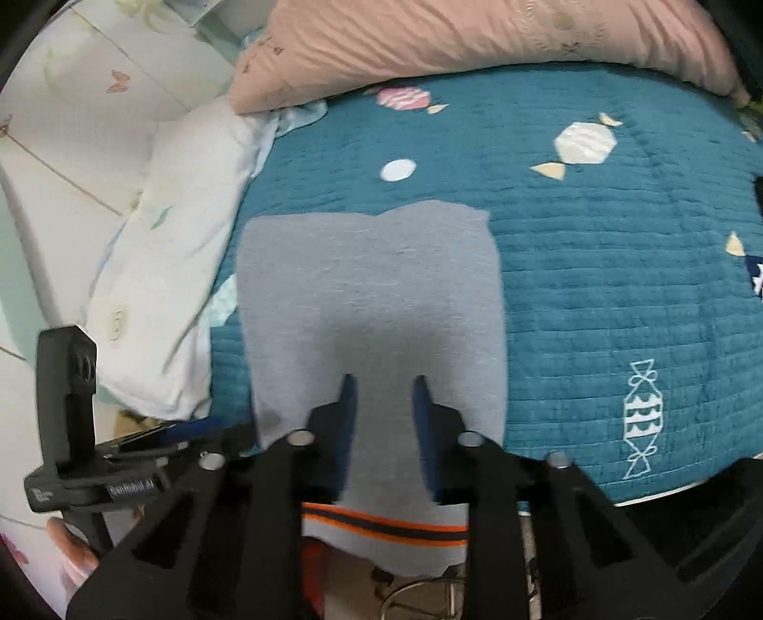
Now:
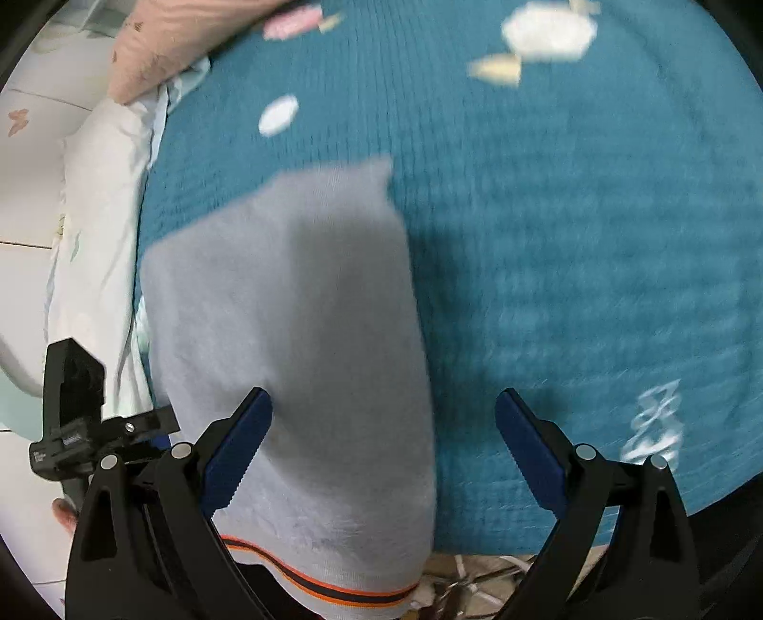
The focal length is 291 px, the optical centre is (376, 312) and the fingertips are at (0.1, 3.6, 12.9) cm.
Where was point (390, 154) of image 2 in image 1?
[486, 210]
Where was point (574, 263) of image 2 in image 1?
[588, 287]
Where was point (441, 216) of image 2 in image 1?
[511, 253]
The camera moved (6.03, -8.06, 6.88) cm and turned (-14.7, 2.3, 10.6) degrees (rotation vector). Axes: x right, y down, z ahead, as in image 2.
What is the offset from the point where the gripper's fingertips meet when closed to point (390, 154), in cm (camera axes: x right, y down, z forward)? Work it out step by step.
Same point in image 1: (486, 210)
Lens distortion: too large to triangulate
Depth by eye ≈ 16.4 cm
Right of the camera ≈ 0.9 cm
Down from the camera ≈ -10.0 cm
Offset = (right, down, depth) - fingertips = (0.9, -10.0, 16.4) - (0.1, 3.6, 12.9) = (0.8, -13.6, 3.5) cm
Between the fingers? no
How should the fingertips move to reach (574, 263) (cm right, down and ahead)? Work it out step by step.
Same point in image 1: (588, 287)
Lens distortion: too large to triangulate
Depth by eye ≈ 12.2 cm
Right of the camera ≈ 10.1 cm
Down from the camera ≈ -2.5 cm
Offset = (right, down, depth) - fingertips = (10.1, -2.5, 12.2) - (0.1, 3.6, 12.9) = (10.0, -6.1, -0.7) cm
Between the fingers? no
